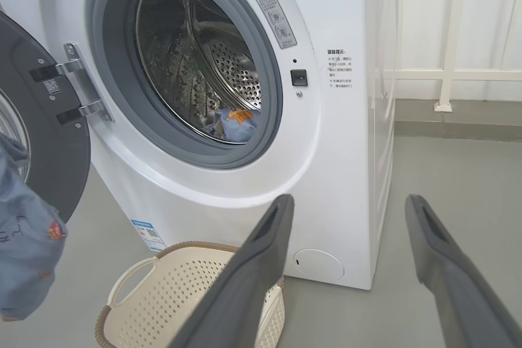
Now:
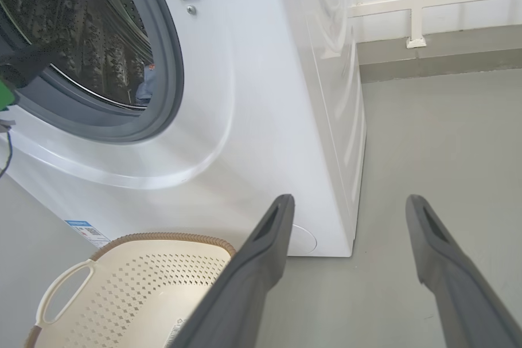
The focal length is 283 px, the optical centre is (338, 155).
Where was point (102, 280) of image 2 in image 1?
[160, 276]
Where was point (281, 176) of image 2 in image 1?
[331, 214]
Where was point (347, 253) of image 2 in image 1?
[368, 286]
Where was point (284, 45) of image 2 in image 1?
[360, 127]
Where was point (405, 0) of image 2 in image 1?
[438, 71]
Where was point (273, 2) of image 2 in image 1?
[360, 102]
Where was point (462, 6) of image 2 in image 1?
[487, 82]
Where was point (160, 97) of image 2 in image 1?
[255, 142]
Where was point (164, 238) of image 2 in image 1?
[219, 248]
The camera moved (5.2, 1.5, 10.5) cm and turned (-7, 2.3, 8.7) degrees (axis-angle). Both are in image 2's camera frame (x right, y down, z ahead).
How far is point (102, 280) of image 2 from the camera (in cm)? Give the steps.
Same point in image 1: (160, 276)
Lens distortion: too large to triangulate
Estimated depth ≈ 44.3 cm
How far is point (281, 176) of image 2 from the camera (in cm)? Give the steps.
Same point in image 1: (331, 214)
Lens distortion: small
With the camera's turn undone = (331, 214) rotated by (7, -2.3, -8.7) degrees = (326, 180)
Shift in x = 326 - 281 = 45 px
Pixels from centre = 326 - 338 = -12 px
Depth = (focal length * move right - pixels from centre * move ahead) / shift = (283 * 5.2 - (-12) * 10.5) / 45 = (1471.6 - (-126)) / 45 = 1597.6 / 45 = 35.5 cm
